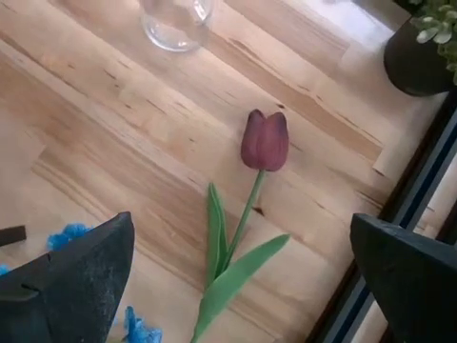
- Fingertips to the dark maroon tulip at pixel column 265, row 146: how far? Roughly is fine.
- My estimate: 5 inches.
